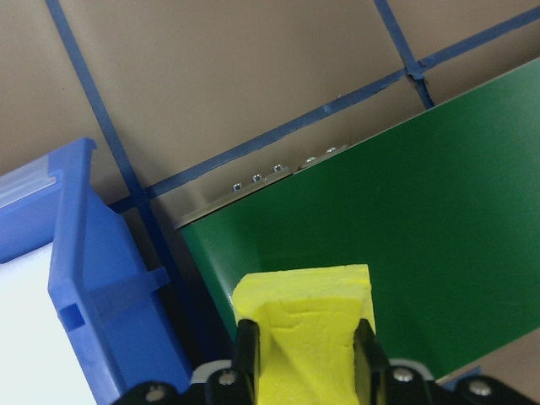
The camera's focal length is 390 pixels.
Question: what is distance between pixel 101,252 and pixel 429,144
Give it in millimeters.
Answer: 207 mm.

Question: In this picture, how far from the camera is pixel 101,252? Give it in millimeters.
Answer: 228 mm.

Question: I'm trying to tell which is farther from the camera, pixel 290,350 or pixel 191,159.
Answer: Pixel 191,159.

Question: Estimate the distance that separates pixel 290,350 and pixel 137,35. Give it in millimeters.
Answer: 281 mm.

Question: Pixel 137,35 nearer to the lens than pixel 441,223? Yes or no?
Answer: No.

Question: Is pixel 429,144 more than 500 mm from where the picture was taken? Yes or no?
Answer: No.

Question: If I'm looking through this camera, how far away is pixel 477,48? Give it in millimeters.
Answer: 316 mm.

Question: How far would I have to move to get from pixel 191,159 to pixel 441,223 in a straight line? Give it in millimeters.
Answer: 189 mm.

